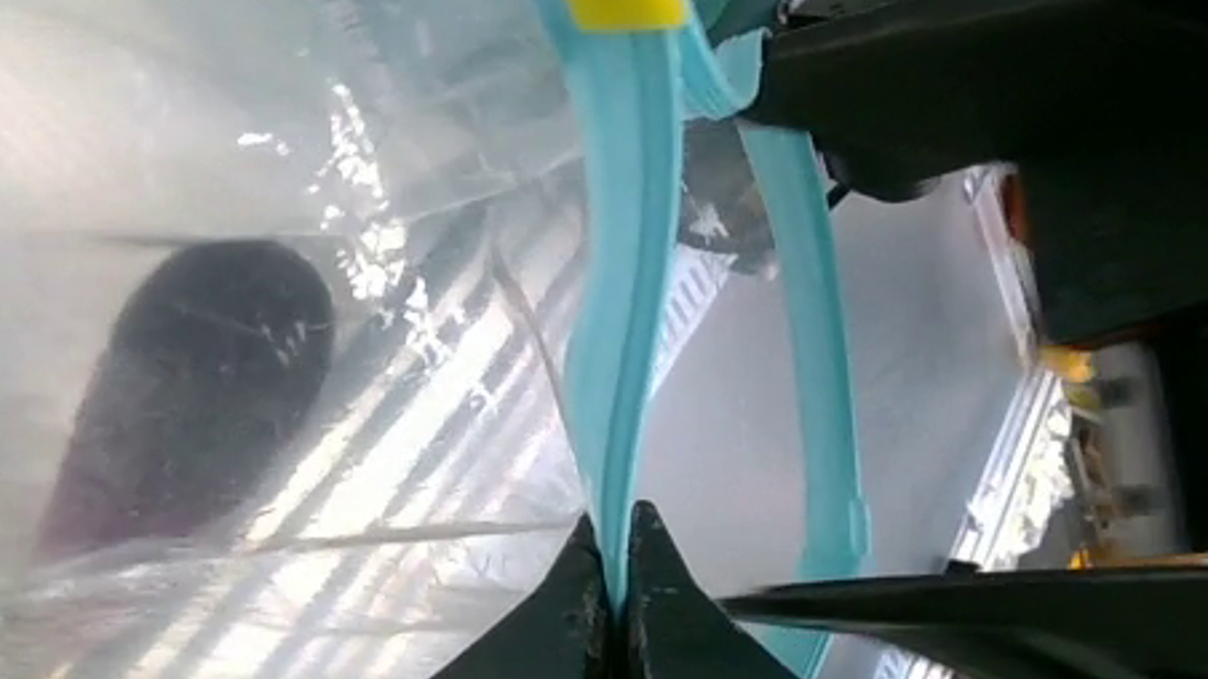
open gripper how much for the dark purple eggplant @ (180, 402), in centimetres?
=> 7.0
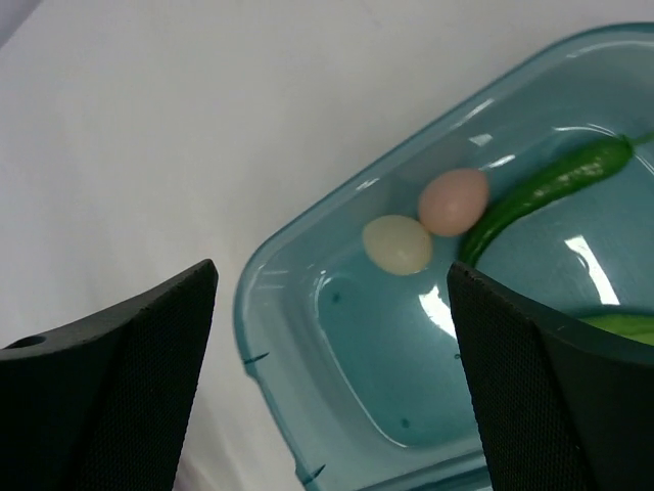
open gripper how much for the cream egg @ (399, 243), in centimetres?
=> 5.4
